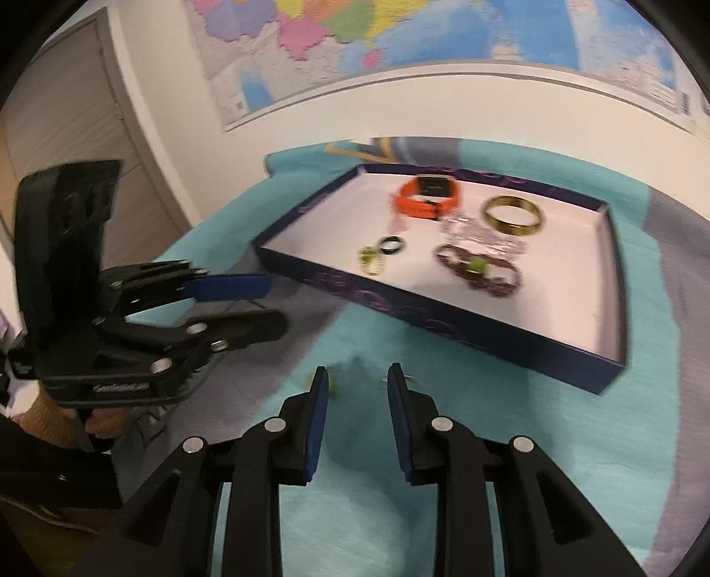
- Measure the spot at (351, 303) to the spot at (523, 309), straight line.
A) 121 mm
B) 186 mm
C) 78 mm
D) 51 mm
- A
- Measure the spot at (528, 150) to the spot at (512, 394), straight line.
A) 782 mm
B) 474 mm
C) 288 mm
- C
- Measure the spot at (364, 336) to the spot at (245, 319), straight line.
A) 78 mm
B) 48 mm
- A
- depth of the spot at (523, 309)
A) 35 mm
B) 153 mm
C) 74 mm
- B
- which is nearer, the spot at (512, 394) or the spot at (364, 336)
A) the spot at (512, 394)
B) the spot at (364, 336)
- A
